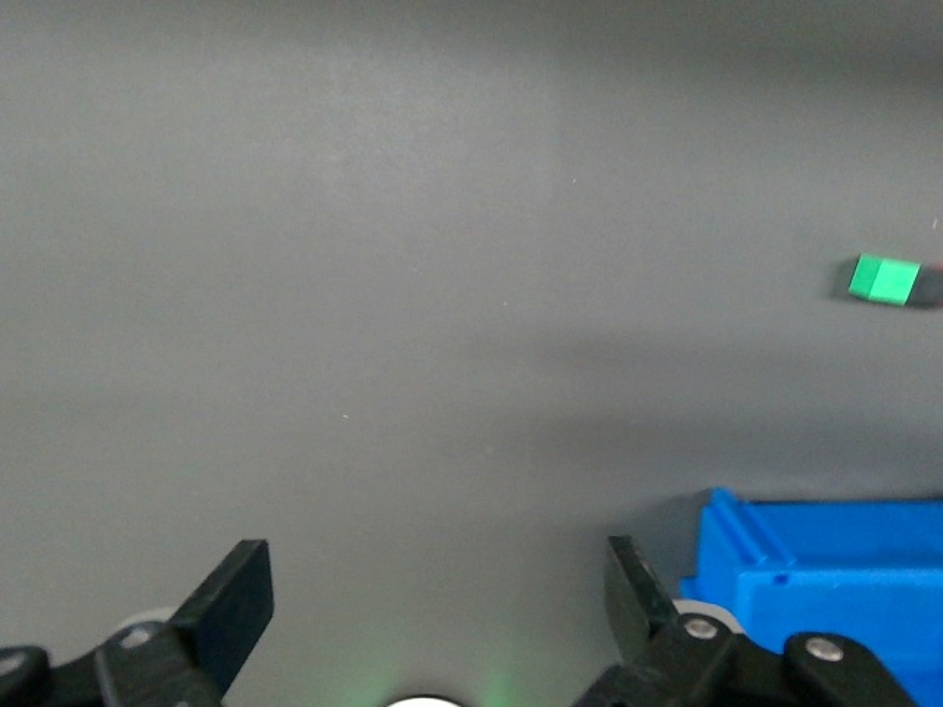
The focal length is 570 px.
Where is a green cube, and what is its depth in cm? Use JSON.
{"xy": [886, 280], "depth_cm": 52.2}
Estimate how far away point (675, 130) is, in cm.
52.7
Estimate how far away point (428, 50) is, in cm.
51.9
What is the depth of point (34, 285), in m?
0.60
